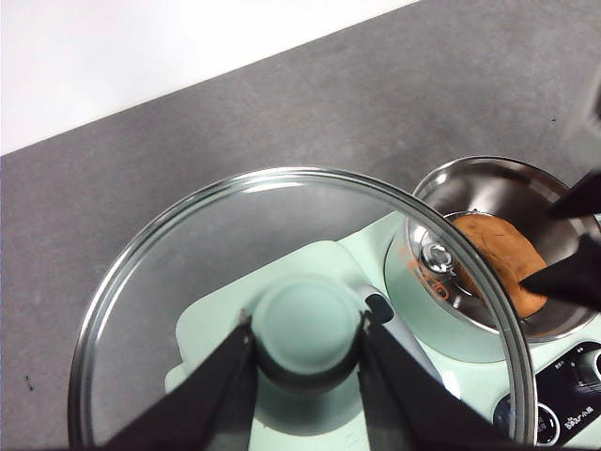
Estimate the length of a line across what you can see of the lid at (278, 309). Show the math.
True span ≈ 15.1 cm
Edges: (89, 309), (511, 309)
Span in pixels = 511 - 89 = 422 px
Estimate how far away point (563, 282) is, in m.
0.281
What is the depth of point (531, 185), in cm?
36.7
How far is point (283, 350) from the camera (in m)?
0.102
